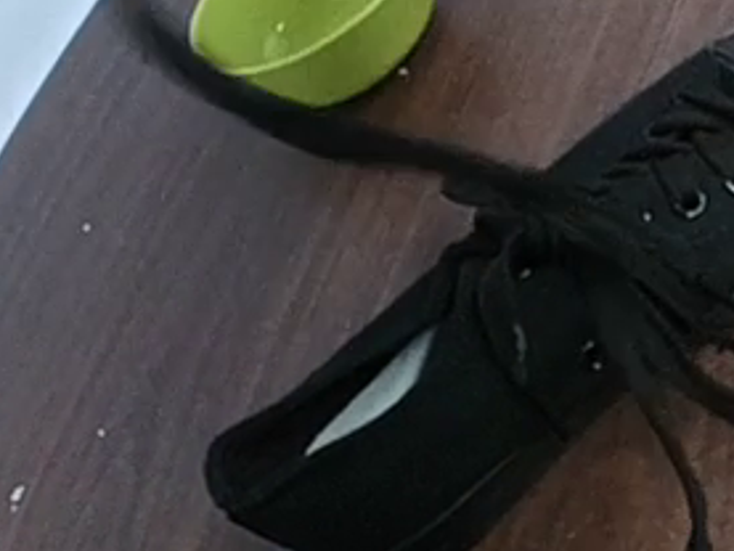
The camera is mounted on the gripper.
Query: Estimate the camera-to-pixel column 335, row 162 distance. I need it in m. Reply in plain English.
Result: From the lens, pixel column 335, row 162 is about 0.375m away.
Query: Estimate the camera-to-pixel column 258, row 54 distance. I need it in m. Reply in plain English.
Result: From the lens, pixel column 258, row 54 is about 0.405m away.
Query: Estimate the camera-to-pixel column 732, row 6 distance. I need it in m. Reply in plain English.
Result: From the lens, pixel column 732, row 6 is about 0.321m away.
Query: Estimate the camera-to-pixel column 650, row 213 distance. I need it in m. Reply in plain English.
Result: From the lens, pixel column 650, row 213 is about 0.230m away.
